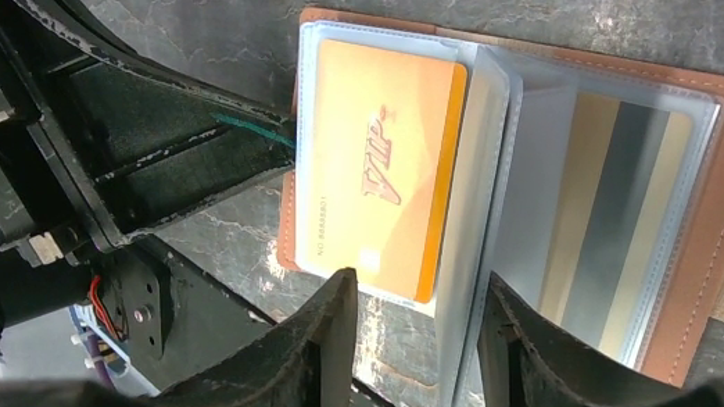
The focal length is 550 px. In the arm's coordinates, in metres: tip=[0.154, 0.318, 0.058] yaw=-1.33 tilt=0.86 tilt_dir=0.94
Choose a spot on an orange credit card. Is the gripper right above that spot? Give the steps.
Orange credit card: pixel (389, 106)
Going straight down, the gripper lands at: (496, 240)
Error right in the picture ≈ -0.033 m
Error up in the picture ≈ 0.044 m
Picture right, in the arm's axes = (cos(yaw), sin(yaw)) = (cos(-1.33), sin(-1.33)) = (0.238, -0.971)
Picture up, in the arm's axes = (-sin(yaw), cos(yaw)) = (0.971, 0.238)
Move = error right × picture right + error up × picture up = -0.033 × (0.238, -0.971) + 0.044 × (0.971, 0.238) = (0.035, 0.043) m
Goal = tip + move = (0.154, 0.318) + (0.035, 0.043) = (0.189, 0.361) m
Distance to move = √(0.035² + 0.043²) = 0.055 m
Lined up (within 0.02 m)? 0.055 ≥ 0.02, so no
